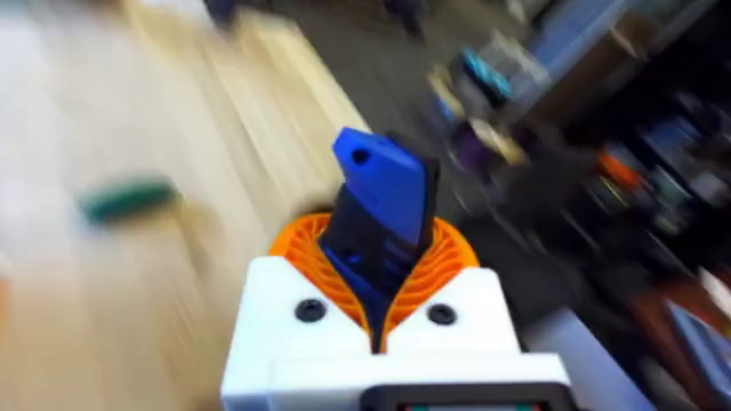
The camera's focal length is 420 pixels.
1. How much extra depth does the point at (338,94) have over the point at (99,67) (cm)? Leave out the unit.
30.8
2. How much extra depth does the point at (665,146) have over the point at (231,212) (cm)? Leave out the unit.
293.8
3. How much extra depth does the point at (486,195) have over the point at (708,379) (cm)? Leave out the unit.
196.3
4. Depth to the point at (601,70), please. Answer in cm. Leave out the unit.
322.3
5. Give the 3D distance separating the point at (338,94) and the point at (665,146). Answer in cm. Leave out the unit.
358.6
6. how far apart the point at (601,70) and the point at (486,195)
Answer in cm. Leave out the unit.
134.9
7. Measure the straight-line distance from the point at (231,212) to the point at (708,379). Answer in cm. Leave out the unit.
135.9
